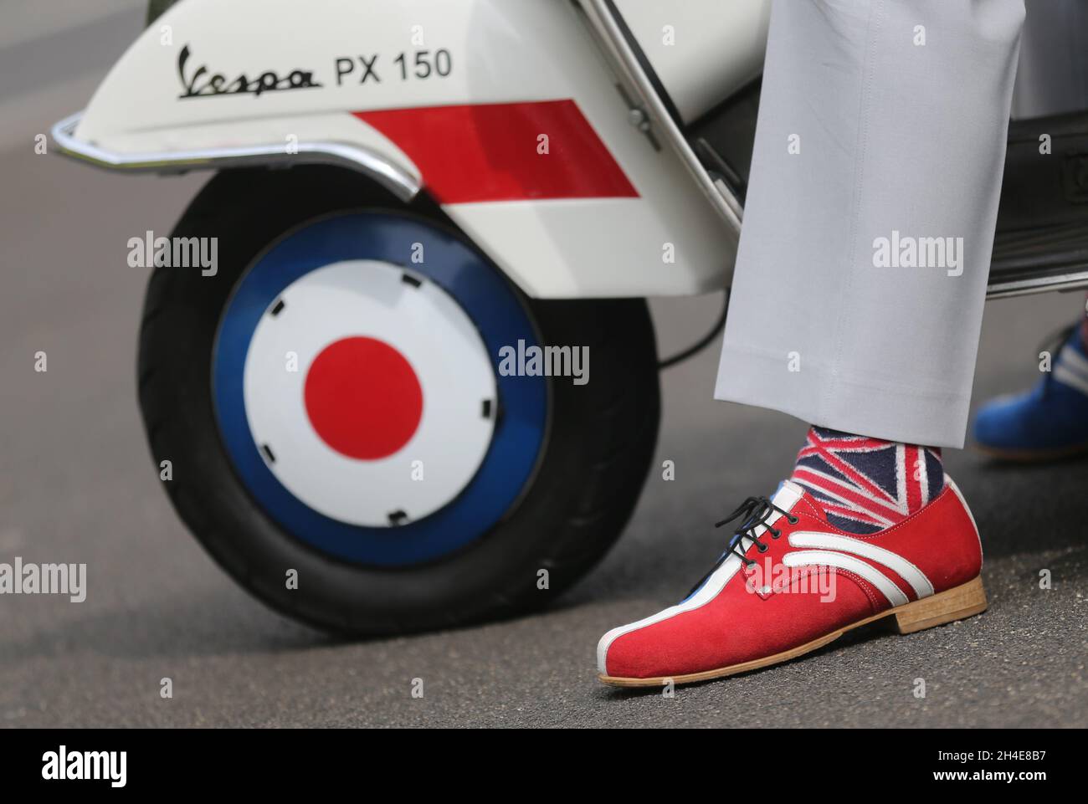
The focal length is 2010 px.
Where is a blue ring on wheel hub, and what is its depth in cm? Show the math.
Location: (493, 330)
Edges: (314, 222), (457, 549)
Size in pixels = √((457 - 314)² + (549 - 222)²) = 357 px
Actual size ≈ 29.1 cm
Depth = focal length · actual size / size in pixels = 2010 · 29.1 / 357 = 163.8 cm
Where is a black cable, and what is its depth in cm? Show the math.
Location: (700, 341)
Edges: (659, 370), (728, 311)
Size in pixels = √((728 - 659)² + (370 - 311)²) = 91 px
Actual size ≈ 8.2 cm
Depth = focal length · actual size / size in pixels = 2010 · 8.2 / 91 = 181.1 cm
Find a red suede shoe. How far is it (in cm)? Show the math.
Location: (803, 590)
Edges: (597, 655), (976, 538)
Size in pixels = √((976 - 597)² + (655 - 538)²) = 397 px
Actual size ≈ 27.5 cm
Depth = focal length · actual size / size in pixels = 2010 · 27.5 / 397 = 139.2 cm
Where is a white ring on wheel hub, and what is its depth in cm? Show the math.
Location: (349, 347)
Edges: (312, 271), (425, 514)
Size in pixels = √((425 - 312)² + (514 - 271)²) = 268 px
Actual size ≈ 21.8 cm
Depth = focal length · actual size / size in pixels = 2010 · 21.8 / 268 = 163.5 cm
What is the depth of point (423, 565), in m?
1.659
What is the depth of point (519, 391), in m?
1.629
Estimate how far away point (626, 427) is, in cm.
163.6
